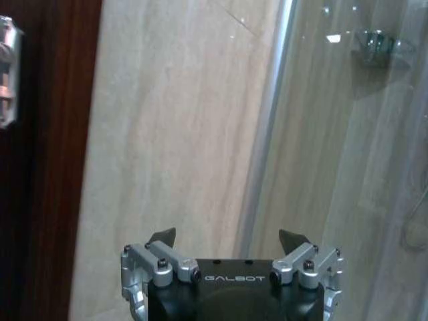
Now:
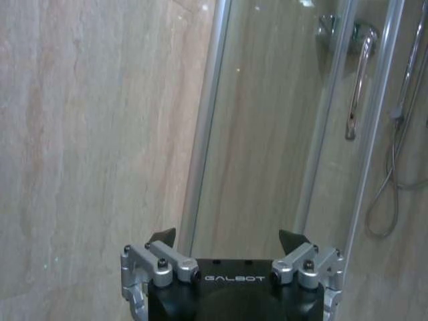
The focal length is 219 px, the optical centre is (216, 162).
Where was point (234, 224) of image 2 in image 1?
hidden
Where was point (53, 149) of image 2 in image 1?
[143, 172]
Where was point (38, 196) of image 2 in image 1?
[129, 216]
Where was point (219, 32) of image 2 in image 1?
[279, 54]
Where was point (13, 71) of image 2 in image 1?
[119, 102]
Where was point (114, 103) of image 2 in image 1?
[192, 126]
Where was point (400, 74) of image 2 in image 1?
out of view
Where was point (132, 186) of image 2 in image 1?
[201, 204]
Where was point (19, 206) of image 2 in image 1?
[114, 227]
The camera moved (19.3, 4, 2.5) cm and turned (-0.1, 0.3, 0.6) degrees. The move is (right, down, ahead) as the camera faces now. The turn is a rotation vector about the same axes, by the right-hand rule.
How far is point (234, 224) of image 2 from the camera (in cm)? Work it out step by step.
In image 1: hidden, so can't triangulate
Depth by eye ≈ 63.2 cm
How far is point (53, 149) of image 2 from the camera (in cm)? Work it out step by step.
In image 1: (143, 172)
Lens distortion: small
Corrected for the turn = (143, 172) rotated by (0.1, -0.3, -0.6) degrees = (142, 172)
Disparity in x = 142 − 53 = 89 px
Pixels from centre = 142 − 216 = -74 px
Depth = (focal length × move right − pixels from centre × move ahead) / disparity = (219 × 19.3 − (-74) × 2.5) / 89 = (4226.7 − (-185)) / 89 = 4411.7 / 89 = 49.6 cm
